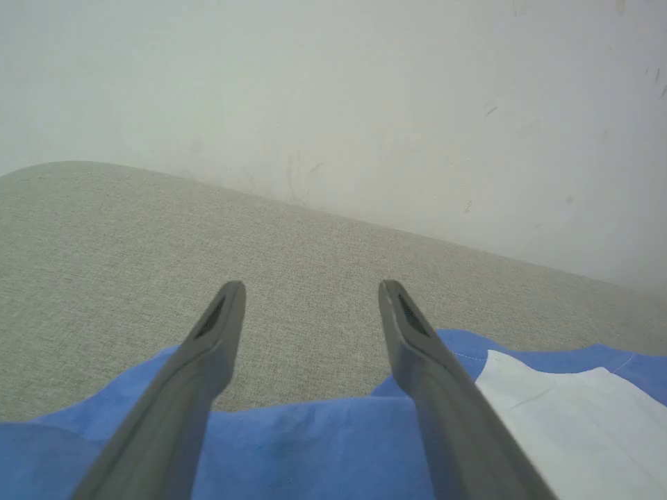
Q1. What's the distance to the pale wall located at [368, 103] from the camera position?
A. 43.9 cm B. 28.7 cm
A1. A

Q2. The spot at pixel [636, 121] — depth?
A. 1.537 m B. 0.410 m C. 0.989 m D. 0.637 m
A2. B

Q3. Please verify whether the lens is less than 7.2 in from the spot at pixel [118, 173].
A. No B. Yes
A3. A

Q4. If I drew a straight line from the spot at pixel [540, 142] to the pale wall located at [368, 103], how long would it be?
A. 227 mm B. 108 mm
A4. A

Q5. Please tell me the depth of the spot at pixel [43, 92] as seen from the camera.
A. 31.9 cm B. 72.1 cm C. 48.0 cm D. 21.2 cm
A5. C

